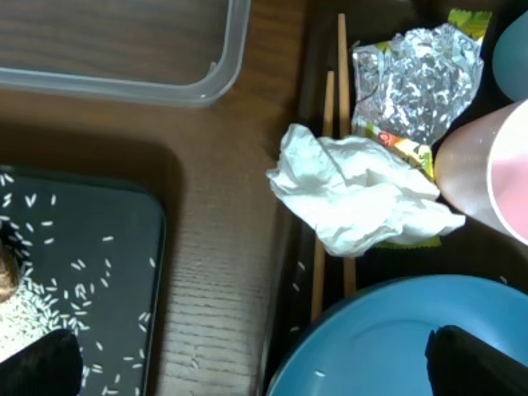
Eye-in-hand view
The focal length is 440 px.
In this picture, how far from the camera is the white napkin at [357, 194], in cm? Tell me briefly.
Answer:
Relative to the camera, the white napkin at [357, 194] sits at a depth of 24.5cm.
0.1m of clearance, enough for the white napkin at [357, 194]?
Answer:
yes
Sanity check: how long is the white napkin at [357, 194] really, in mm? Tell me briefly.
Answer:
Judging from the image, the white napkin at [357, 194] is about 97mm long.
